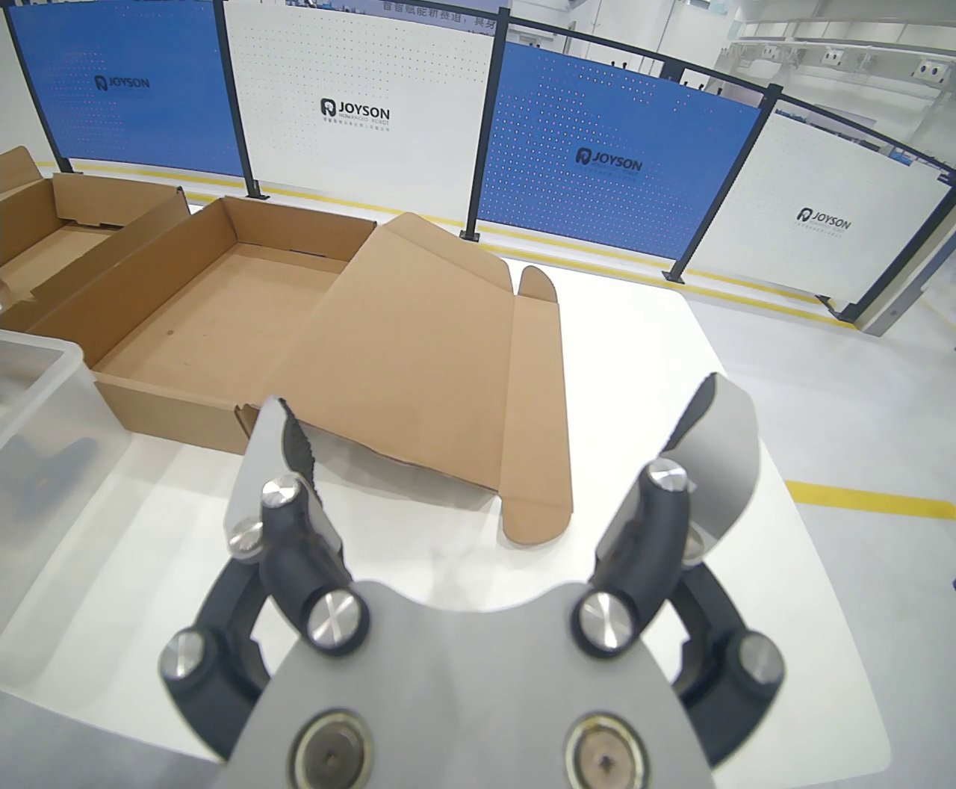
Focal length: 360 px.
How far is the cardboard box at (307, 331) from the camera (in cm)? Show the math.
Actual size: about 48.6 cm
Endpoints: (105, 273), (565, 407)
Size in the image = sqrt((565 - 105)^2 + (407 - 273)^2) = 479 px
Depth = focal length * actual size / size in the image = 360 * 48.6 / 479 = 36.5 cm
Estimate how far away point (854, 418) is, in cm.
175.5
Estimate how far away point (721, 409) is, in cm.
8.7
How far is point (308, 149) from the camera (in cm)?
217.7
